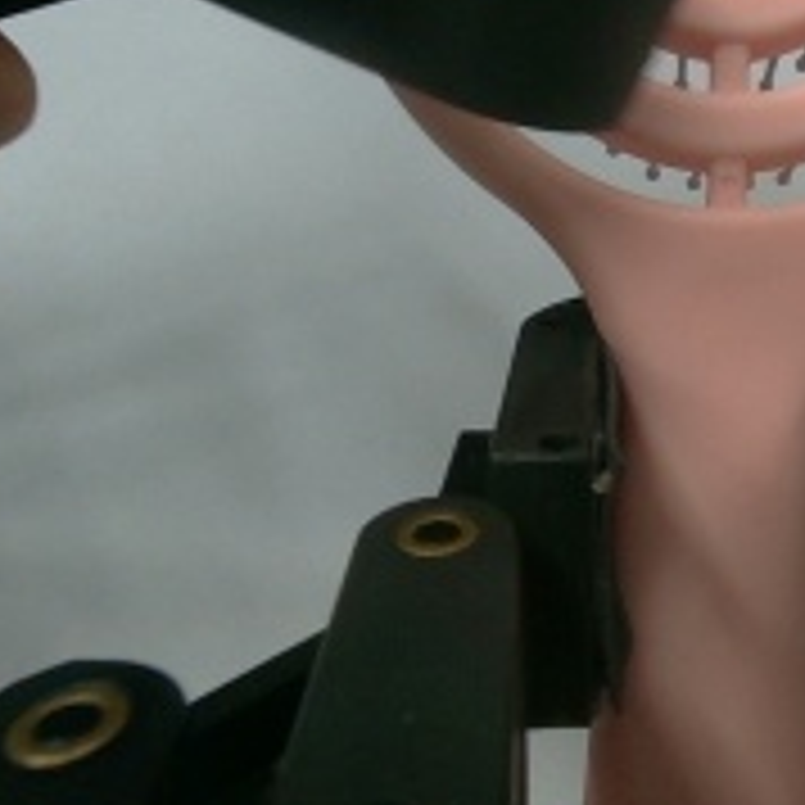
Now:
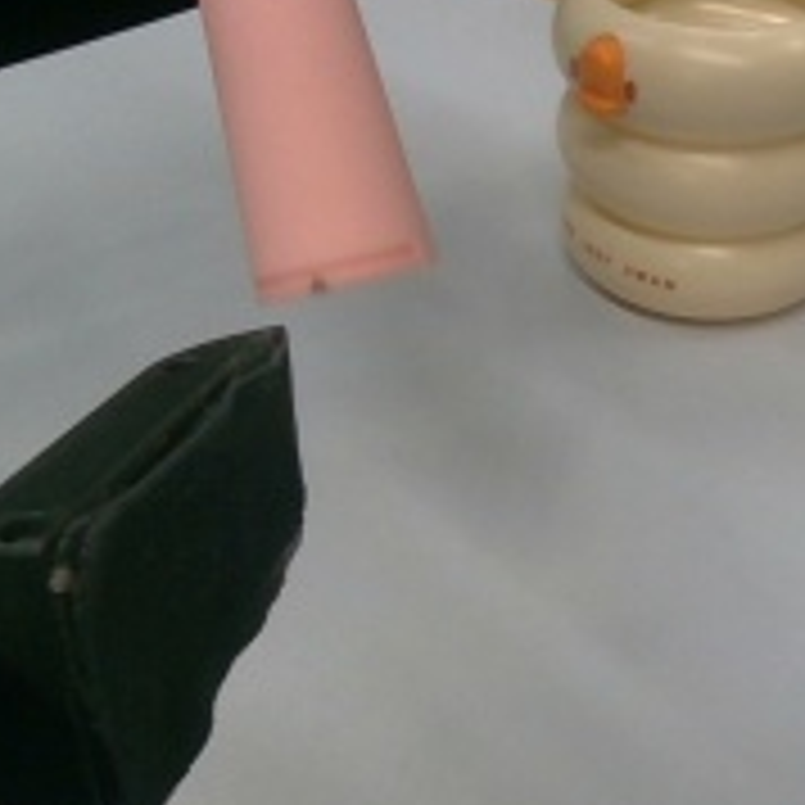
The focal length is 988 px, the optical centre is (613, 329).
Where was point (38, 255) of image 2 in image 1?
[261, 223]
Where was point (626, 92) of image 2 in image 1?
out of view
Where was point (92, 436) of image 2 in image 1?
on the gripper
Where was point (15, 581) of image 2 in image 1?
on the gripper
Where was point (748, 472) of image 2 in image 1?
out of view
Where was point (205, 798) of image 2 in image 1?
out of view
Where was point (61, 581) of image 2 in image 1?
on the gripper
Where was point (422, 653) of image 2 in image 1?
out of view
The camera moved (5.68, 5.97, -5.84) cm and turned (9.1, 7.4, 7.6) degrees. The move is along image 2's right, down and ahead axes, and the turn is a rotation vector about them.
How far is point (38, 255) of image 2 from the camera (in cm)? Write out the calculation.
Same point in image 1: (261, 223)
Lens distortion: small
With the camera's turn undone = (261, 223) rotated by (-9.1, -7.4, -7.6) degrees = (109, 438)
Shift in y = 438 - 255 = 183 px
Pixels from centre = 438 - 329 = 109 px
Depth = (focal length · move down - pixels from centre · move ahead) / shift = (988 · 5.97 - 109 · (-5.84)) / 183 = (5898.36 - (-636.56)) / 183 = 6534.92 / 183 = 35.7 cm
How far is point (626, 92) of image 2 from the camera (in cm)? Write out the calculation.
Same point in image 1: out of view, so can't triangulate
Depth ≈ 27.1 cm
